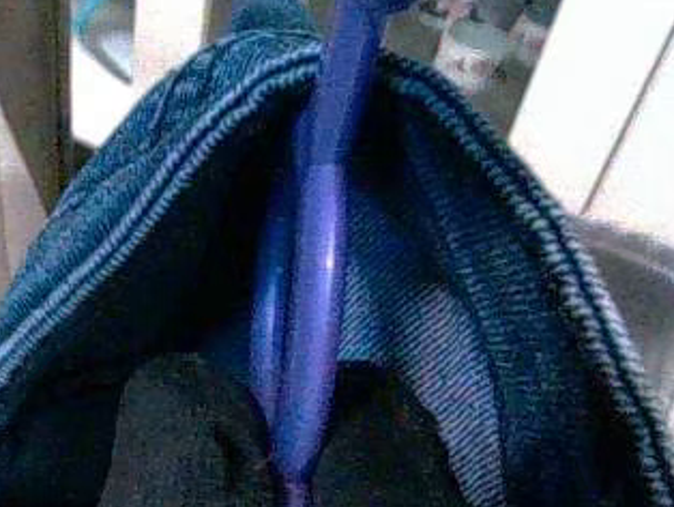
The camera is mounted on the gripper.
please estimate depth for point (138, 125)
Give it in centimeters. 9.4 centimeters
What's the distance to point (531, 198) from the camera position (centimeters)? 7.8 centimeters
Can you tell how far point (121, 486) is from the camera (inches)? 2.7 inches
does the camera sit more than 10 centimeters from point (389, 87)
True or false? false
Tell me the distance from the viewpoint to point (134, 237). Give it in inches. 3.4 inches
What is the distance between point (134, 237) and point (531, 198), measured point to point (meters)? 0.038 meters
